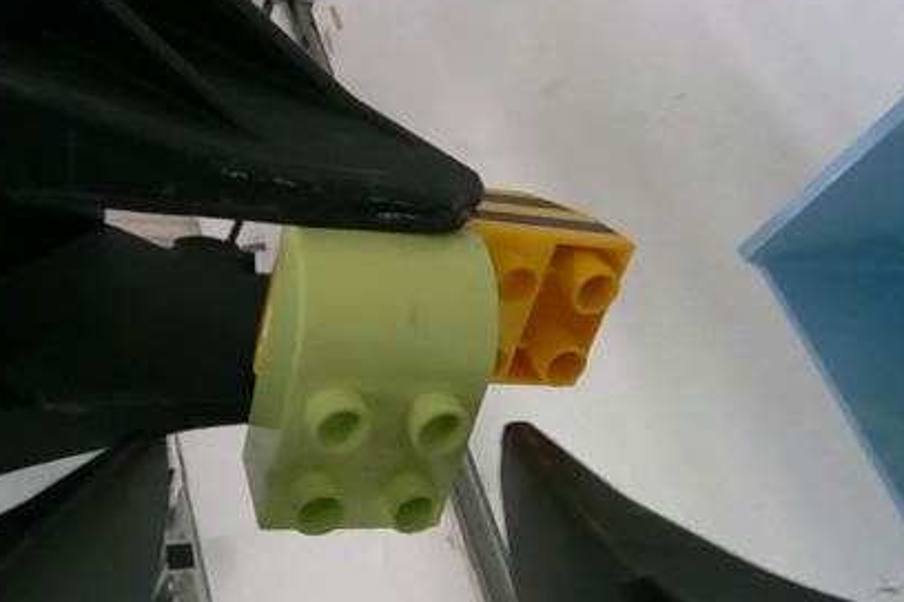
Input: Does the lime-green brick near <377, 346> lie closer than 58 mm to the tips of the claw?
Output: Yes.
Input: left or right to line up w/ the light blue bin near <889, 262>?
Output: right
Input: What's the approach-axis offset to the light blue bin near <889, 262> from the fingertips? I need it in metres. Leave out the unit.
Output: 0.095
